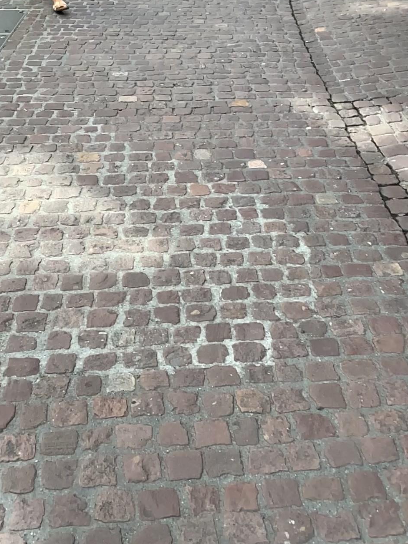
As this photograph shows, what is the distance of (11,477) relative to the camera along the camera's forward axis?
5.76ft

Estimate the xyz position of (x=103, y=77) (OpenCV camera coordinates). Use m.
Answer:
(-0.60, -1.16, 4.05)

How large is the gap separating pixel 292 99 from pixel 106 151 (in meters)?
1.13

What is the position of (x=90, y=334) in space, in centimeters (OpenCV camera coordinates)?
(-36, 19, 219)

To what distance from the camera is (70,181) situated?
2997 mm

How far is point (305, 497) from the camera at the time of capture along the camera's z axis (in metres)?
1.71

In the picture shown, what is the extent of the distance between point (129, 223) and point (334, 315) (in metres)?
0.91

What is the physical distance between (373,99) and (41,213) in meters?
1.96

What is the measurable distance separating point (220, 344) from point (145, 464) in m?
0.49

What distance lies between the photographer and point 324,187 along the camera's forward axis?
116 inches

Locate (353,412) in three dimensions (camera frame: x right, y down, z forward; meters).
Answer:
(0.41, 0.38, 1.93)

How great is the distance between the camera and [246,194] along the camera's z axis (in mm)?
2898

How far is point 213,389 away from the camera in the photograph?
6.57 feet

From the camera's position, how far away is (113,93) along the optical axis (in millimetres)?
3837

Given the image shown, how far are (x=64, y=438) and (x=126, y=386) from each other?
0.24 m

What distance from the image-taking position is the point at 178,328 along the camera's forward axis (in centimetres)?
221

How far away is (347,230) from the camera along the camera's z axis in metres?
2.67

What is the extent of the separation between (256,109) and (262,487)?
2365mm
